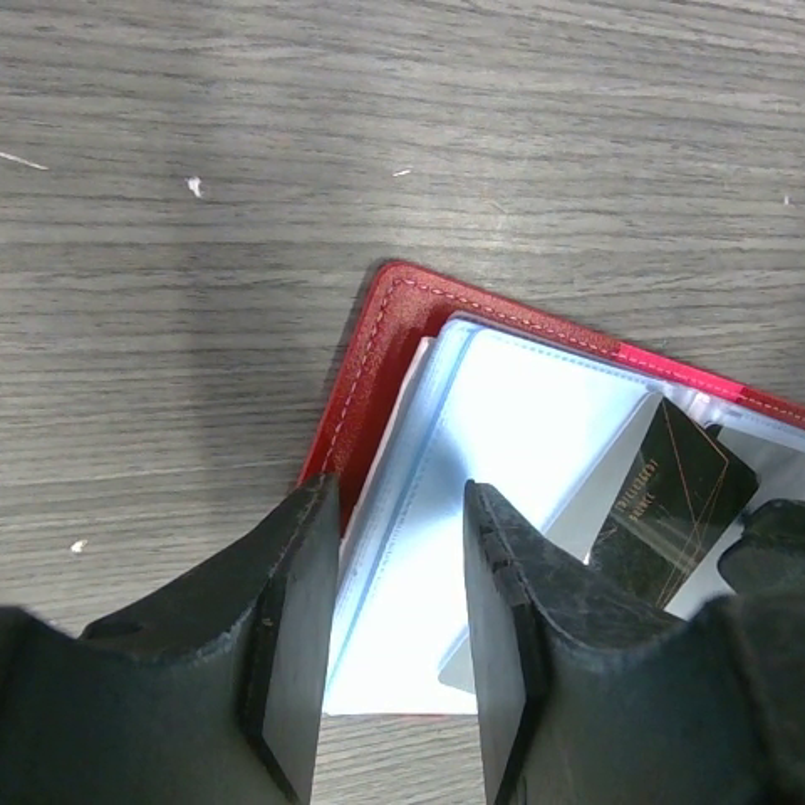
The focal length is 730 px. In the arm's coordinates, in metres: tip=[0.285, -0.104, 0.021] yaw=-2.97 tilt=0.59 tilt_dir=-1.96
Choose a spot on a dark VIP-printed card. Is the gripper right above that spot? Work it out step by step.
Dark VIP-printed card: at (690, 485)
Spot straight below the gripper: (386, 480)
Error right in the image ≈ 0.079 m
Error up in the image ≈ -0.014 m
Image right, in the arm's axes = (cos(yaw), sin(yaw)) = (cos(-2.97), sin(-2.97)) = (-0.985, -0.171)
Image up, in the arm's axes = (-sin(yaw), cos(yaw)) = (0.171, -0.985)
Move = error right * image right + error up * image up = 0.079 * (-0.985, -0.171) + (-0.014) * (0.171, -0.985) = (-0.080, 0.000) m
New position = tip + move = (0.285, -0.104) + (-0.080, 0.000) = (0.205, -0.104) m
Distance to move = sqrt((-0.080)^2 + 0.000^2) = 0.080 m
Lined up (within 0.02 m)? 0.080 >= 0.02, so no
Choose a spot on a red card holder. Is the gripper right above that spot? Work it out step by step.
Red card holder: at (418, 297)
Spot straight below the gripper: (386, 480)
Error right in the image ≈ 0.008 m
Error up in the image ≈ 0.038 m
Image right, in the arm's axes = (cos(yaw), sin(yaw)) = (cos(-2.97), sin(-2.97)) = (-0.985, -0.171)
Image up, in the arm's axes = (-sin(yaw), cos(yaw)) = (0.171, -0.985)
Move = error right * image right + error up * image up = 0.008 * (-0.985, -0.171) + 0.038 * (0.171, -0.985) = (-0.001, -0.039) m
New position = tip + move = (0.285, -0.104) + (-0.001, -0.039) = (0.284, -0.143) m
Distance to move = sqrt((-0.001)^2 + (-0.039)^2) = 0.039 m
Lined up (within 0.02 m)? 0.039 >= 0.02, so no
